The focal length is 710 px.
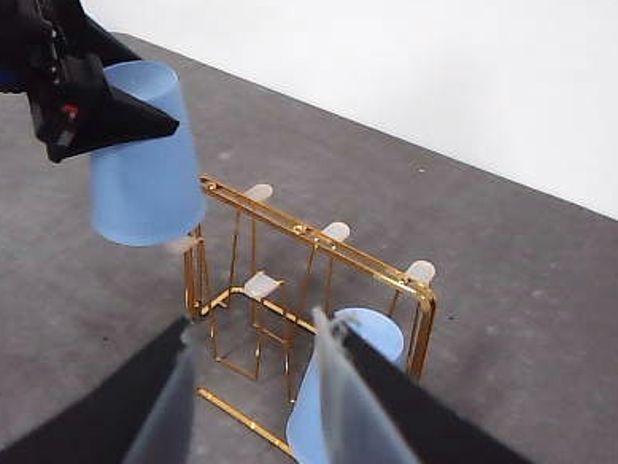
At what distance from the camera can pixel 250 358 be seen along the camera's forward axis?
66.0 cm

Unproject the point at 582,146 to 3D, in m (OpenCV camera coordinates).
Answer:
(0.320, -0.101, 0.860)

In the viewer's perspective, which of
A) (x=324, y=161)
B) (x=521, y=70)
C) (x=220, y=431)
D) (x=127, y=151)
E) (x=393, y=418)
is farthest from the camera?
(x=324, y=161)

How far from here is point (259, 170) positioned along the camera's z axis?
892mm

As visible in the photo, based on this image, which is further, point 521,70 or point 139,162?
point 521,70

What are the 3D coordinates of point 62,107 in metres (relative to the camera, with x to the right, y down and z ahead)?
(-0.137, -0.070, 0.391)

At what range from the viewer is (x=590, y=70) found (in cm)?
80.9

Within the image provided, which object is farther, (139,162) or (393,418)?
(139,162)

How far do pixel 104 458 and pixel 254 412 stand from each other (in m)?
0.55

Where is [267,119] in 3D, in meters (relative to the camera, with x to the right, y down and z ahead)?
(-0.058, -0.157, 0.995)

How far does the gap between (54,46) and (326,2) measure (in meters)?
0.60

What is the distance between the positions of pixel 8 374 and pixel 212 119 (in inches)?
18.72

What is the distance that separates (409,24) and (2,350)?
1.976 feet

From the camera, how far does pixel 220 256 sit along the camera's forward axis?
0.77 m

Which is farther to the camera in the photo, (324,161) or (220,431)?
(324,161)

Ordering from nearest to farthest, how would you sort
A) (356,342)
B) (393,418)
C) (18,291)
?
(393,418) < (356,342) < (18,291)

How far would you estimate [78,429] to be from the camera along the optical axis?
3.41 inches

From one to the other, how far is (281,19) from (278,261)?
0.40 m

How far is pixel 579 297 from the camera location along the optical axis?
0.76m

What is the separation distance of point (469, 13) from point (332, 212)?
11.22 inches

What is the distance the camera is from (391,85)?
3.132ft

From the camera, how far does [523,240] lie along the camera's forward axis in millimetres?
831

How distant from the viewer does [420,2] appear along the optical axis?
34.37 inches
